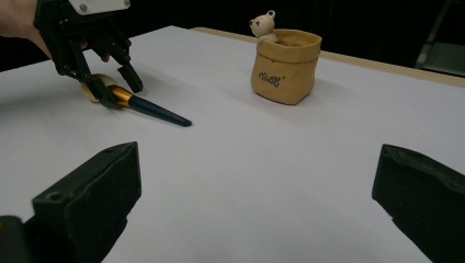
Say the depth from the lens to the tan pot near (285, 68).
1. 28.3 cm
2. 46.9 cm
1
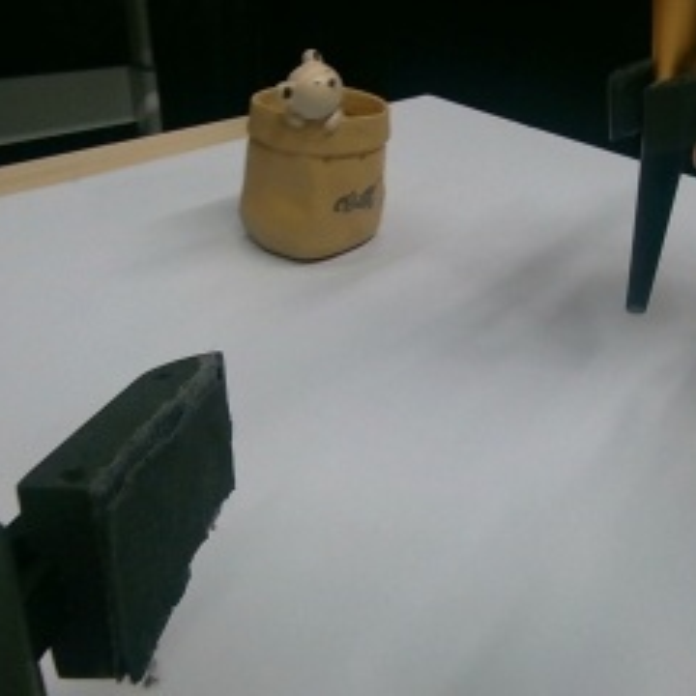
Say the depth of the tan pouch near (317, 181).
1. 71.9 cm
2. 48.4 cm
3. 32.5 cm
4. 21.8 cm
3
